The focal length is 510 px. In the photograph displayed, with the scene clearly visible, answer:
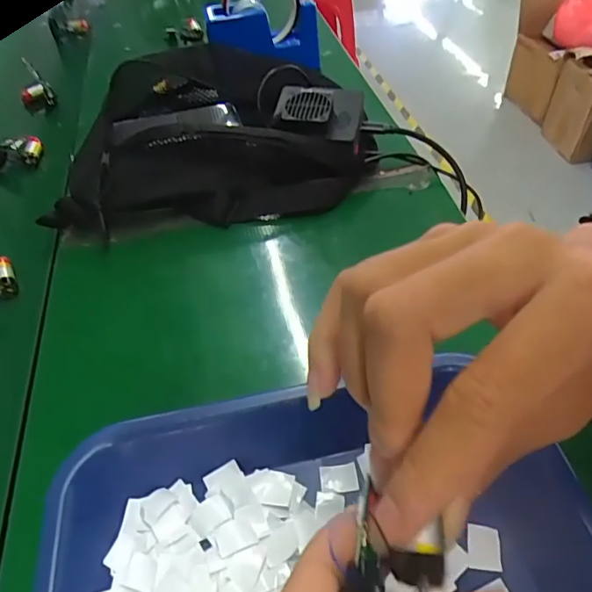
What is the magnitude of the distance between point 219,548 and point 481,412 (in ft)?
0.590

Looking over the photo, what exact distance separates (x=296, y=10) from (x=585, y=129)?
5.050ft

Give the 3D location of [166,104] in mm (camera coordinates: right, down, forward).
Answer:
(-147, -218, 575)

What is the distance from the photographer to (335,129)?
43.5 cm

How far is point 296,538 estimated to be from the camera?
25.1 centimetres

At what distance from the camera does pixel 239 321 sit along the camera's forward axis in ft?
1.202

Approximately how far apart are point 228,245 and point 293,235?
0.181 feet

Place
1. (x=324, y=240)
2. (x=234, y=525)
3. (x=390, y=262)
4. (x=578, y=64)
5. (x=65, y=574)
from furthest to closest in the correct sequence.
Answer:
(x=578, y=64) → (x=324, y=240) → (x=234, y=525) → (x=65, y=574) → (x=390, y=262)

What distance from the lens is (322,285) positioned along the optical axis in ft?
1.295

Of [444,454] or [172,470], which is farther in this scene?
[172,470]

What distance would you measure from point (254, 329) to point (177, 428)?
0.104 metres

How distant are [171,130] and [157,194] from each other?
0.055 meters

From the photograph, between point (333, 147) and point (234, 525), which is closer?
point (234, 525)

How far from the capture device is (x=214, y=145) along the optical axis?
0.426m

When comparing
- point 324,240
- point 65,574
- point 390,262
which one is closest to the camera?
point 390,262

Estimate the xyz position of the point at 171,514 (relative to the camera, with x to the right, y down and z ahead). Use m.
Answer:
(-0.066, 0.115, 0.268)

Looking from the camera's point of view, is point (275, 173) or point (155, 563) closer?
point (155, 563)

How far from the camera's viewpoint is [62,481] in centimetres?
26.0

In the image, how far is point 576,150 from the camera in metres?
1.772

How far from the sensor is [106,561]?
0.251 metres

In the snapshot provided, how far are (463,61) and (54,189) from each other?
222.0cm

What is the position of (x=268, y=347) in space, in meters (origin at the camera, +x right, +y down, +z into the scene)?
(-0.019, 0.035, 0.350)

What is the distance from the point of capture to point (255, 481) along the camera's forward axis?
0.913 ft
